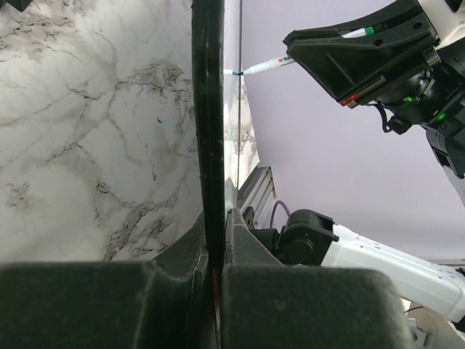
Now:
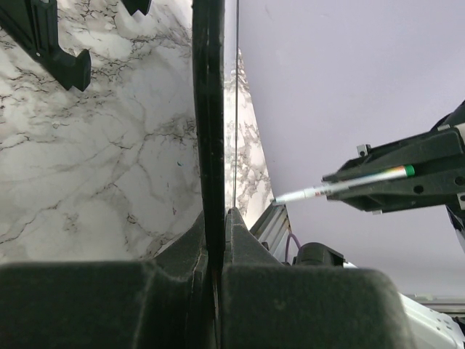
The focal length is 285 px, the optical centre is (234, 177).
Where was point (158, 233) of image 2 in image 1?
[135, 203]
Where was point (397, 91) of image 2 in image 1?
hidden
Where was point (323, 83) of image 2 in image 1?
hidden
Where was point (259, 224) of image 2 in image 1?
[244, 188]
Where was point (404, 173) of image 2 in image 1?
moved
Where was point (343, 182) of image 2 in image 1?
moved
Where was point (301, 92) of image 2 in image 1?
hidden
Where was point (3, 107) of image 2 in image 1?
out of view
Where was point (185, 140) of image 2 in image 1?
[166, 92]
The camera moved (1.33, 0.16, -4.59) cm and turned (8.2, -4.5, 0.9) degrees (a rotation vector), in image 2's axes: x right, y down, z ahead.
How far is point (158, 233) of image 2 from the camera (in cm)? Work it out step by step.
Match in image 1: (135, 203)
Lens distortion: small
Corrected for the turn = (135, 203) rotated by (-8.2, 4.5, -0.9) degrees = (158, 245)
Parallax in y = 245 - 233 = 12 px
Pixels from centre = 245 - 177 = 68 px
Depth = (focal length * move down - pixels from centre * move ahead) / parallax = (285 * 0.16 - 68 * (-4.59)) / 12 = (45.6 - (-312.12)) / 12 = 357.72 / 12 = 29.8 cm
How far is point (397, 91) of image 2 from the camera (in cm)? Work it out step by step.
Match in image 1: hidden, so can't triangulate
Depth: about 62.0 cm
